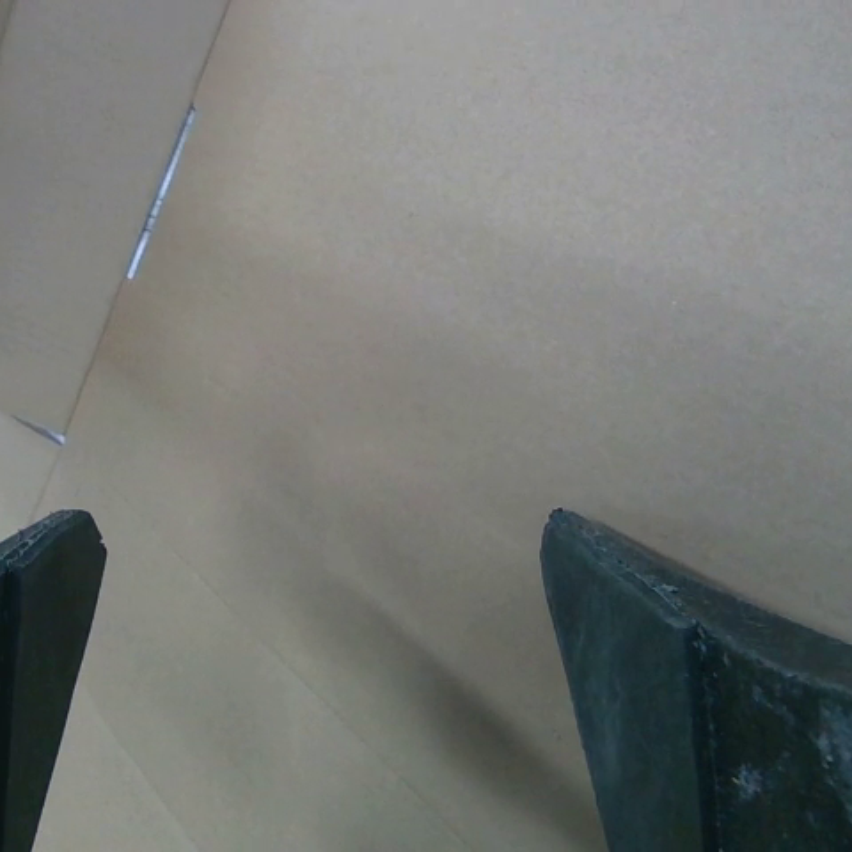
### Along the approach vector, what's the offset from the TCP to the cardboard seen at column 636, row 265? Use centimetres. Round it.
Measured along the approach axis, the fingertips are short of the cardboard seen at column 636, row 265 by 4 cm.

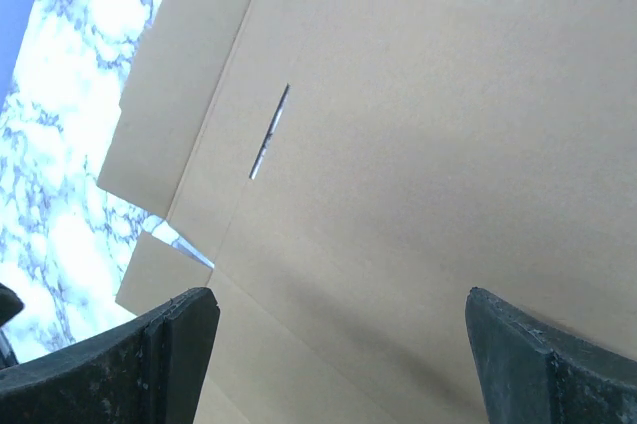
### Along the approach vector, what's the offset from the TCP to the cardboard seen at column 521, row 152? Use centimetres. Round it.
Measured along the approach axis, the fingertips are short of the cardboard seen at column 521, row 152 by 6 cm.

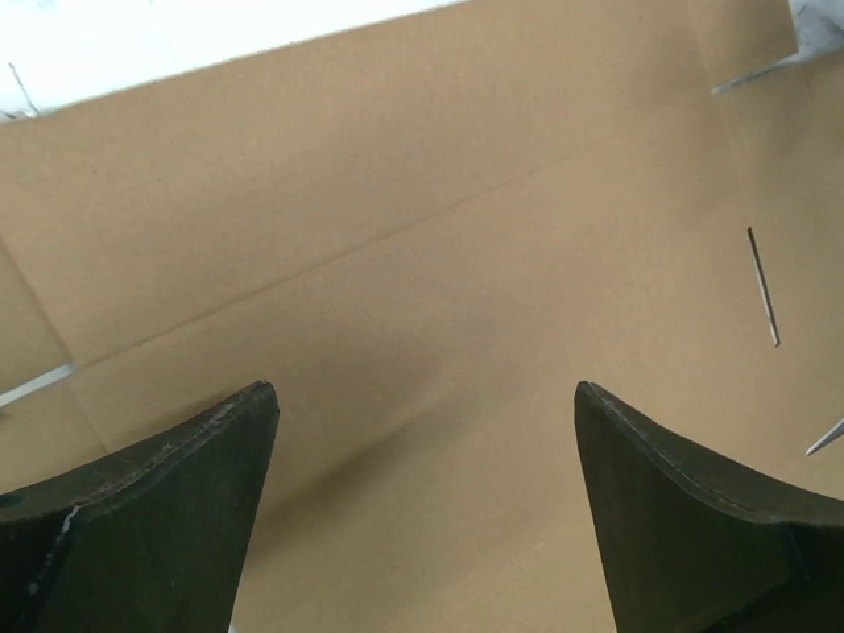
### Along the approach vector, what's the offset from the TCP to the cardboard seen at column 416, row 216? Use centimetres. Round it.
Measured along the approach axis, the fingertips are short of the cardboard seen at column 416, row 216 by 6 cm.

